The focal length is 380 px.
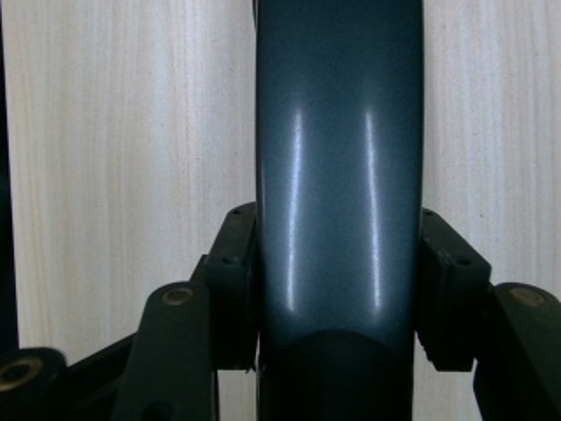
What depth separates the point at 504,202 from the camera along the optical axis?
0.152 m

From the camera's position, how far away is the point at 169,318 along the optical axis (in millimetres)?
65

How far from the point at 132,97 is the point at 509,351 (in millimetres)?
160

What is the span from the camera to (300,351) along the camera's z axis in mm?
78

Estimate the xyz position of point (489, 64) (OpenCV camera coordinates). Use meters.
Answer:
(0.085, -0.059, 0.150)

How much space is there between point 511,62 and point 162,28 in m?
0.144

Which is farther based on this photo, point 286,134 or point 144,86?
point 144,86

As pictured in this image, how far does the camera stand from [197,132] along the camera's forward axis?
161mm

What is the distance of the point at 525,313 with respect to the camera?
6.3cm

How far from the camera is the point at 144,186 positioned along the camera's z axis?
164 mm

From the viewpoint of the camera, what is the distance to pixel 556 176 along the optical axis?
0.491 ft

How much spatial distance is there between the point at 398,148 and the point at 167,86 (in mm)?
118

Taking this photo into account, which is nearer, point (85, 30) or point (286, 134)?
point (286, 134)

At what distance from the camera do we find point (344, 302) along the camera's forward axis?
0.076 meters

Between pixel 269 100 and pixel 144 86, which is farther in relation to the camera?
pixel 144 86

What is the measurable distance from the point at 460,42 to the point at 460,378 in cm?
13.8

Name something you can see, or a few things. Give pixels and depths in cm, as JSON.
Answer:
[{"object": "dark glossy case", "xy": [339, 158], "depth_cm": 7.6}]

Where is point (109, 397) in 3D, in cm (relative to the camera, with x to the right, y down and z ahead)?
(-2.8, 3.0, 6.3)
